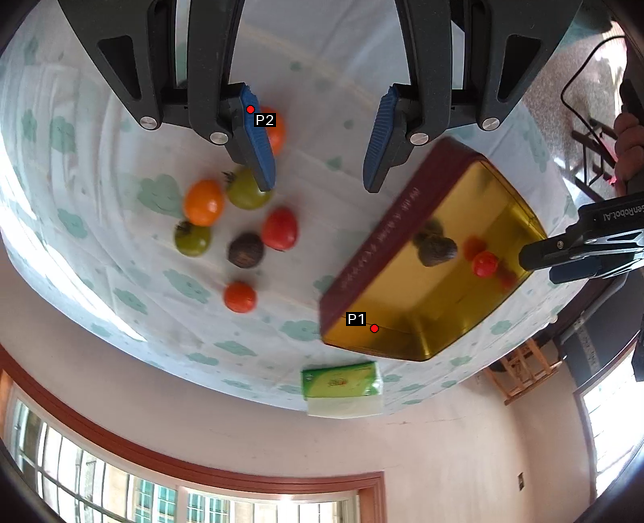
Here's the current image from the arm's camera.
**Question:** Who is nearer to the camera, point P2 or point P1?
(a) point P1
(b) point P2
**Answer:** (b)

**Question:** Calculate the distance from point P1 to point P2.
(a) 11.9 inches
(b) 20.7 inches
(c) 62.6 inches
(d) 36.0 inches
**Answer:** (a)

